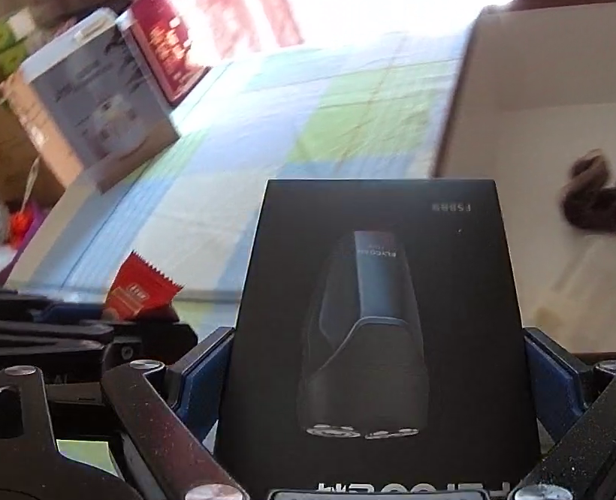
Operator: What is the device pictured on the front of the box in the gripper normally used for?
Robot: It is an electric shaver, used for shaving facial hair.
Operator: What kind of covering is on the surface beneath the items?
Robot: It is a checked cloth in pale blue, green and white.
Operator: Estimate, in the real 3D scene, the distance from the spot near (x=572, y=291) to the spot at (x=312, y=46). Reply in plain English.
Robot: Approximately 0.565 m.
Operator: Judging from the image, how far is the black shaver box near (x=380, y=321) from the spot at (x=548, y=389)? Reply in plain English.
Robot: Around 0.041 m, point to point.
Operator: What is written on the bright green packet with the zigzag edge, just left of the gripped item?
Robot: The packet is red, not green.
Operator: Give the depth of the black shaver box near (x=380, y=321) relative to the camera. Reply in plain English.
Robot: It's roughly 0.130 m from the lens.
